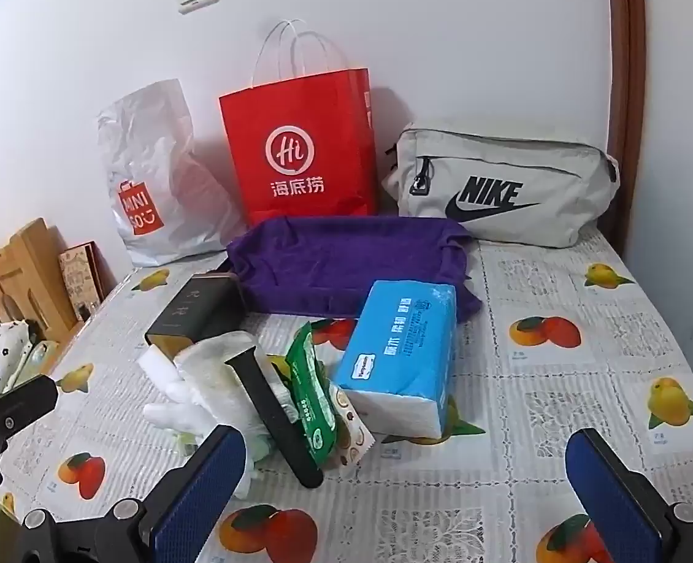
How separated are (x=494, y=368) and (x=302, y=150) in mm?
442

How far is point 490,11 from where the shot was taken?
51.9 centimetres

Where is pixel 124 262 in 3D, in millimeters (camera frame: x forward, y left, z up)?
(910, 612, 66)

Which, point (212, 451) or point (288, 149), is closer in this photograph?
point (212, 451)

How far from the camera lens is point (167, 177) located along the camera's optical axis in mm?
558

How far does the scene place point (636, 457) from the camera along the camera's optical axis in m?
0.221

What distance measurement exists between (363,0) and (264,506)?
0.748m

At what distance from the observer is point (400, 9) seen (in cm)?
54.7

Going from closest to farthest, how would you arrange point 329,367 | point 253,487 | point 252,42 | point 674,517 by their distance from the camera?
1. point 674,517
2. point 253,487
3. point 329,367
4. point 252,42

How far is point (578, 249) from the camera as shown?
1.685 feet

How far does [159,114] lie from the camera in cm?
52.0

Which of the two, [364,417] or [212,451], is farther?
[364,417]

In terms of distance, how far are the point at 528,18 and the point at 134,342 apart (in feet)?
2.773

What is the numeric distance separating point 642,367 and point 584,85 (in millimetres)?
558

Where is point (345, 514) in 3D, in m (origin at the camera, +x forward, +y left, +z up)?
(0.248, 0.006, -0.175)

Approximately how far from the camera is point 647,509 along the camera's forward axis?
4.9cm

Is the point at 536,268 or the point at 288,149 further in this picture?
the point at 288,149

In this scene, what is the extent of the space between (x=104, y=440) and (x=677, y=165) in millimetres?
904

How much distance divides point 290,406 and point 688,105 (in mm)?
698

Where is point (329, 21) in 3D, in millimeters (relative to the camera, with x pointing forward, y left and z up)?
(575, 51, 476)

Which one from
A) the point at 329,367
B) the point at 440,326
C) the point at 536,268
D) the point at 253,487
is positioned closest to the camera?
the point at 253,487

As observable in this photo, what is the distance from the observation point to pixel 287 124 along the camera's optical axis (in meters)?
0.566

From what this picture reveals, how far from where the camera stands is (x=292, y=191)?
63.1 centimetres
